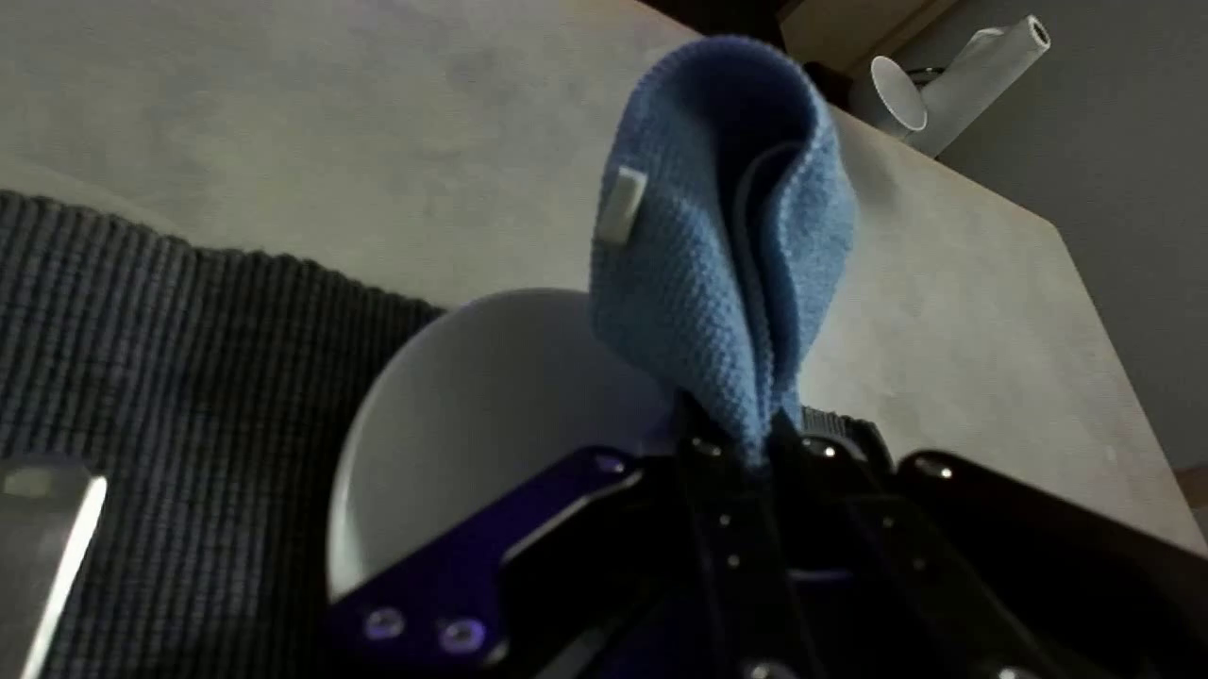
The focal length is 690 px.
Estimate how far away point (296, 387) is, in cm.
15.3
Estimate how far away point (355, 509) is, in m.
0.14
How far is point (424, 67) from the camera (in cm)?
22.0
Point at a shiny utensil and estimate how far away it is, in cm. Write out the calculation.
Position in the image: (43, 557)
Opposite edges: (53, 457), (53, 637)
Size in pixels = 637 - 457 = 180 px
Real size ~ 3.0 cm
Depth = focal length * real size / size in pixels = 690 * 3.0 / 180 = 11.5 cm
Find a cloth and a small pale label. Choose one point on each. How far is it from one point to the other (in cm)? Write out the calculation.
Cloth: pixel (694, 283), depth ~ 13.1 cm
Small pale label: pixel (620, 205), depth ~ 13.4 cm
Difference in the image plane ~ 2.1 cm
Depth difference = 13.4 - 13.1 = 0.3 cm
Total distance = sqrt(difference in the image plane**2 + depth difference**2) = sqrt(2.1**2 + 0.3**2) = 2.1 cm
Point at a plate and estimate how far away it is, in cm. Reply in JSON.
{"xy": [491, 405], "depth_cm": 16.9}
